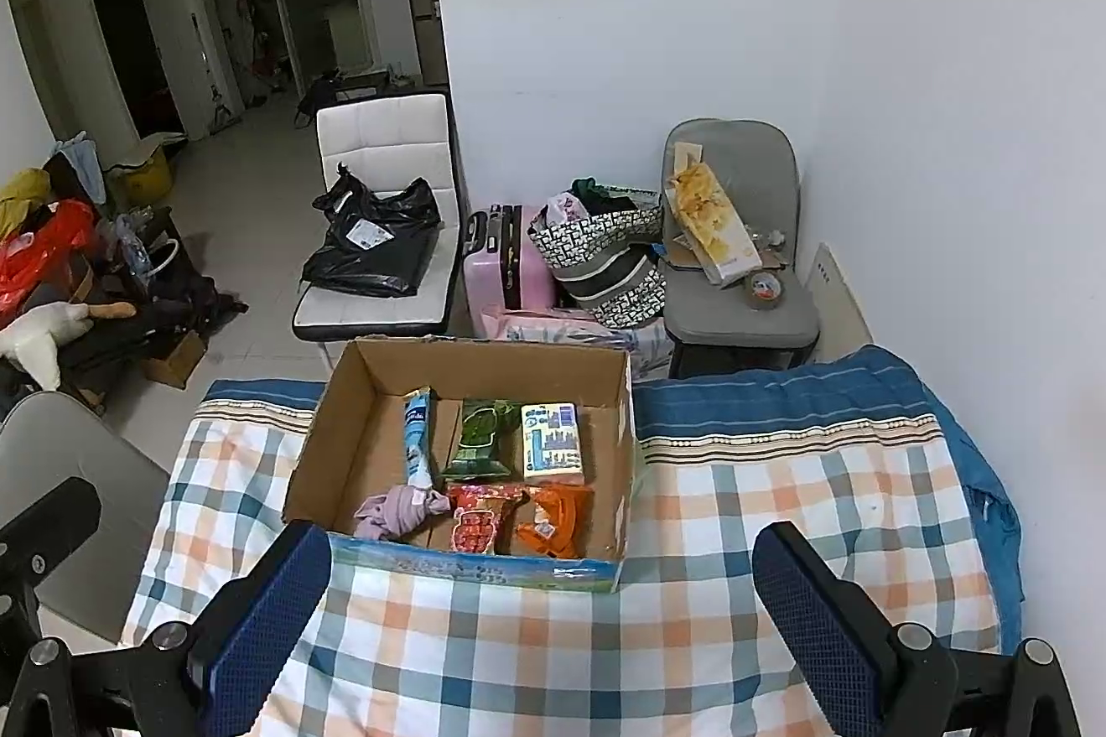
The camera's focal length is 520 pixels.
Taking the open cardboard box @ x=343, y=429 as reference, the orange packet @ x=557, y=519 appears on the right side in the photo.
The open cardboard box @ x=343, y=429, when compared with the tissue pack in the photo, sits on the left.
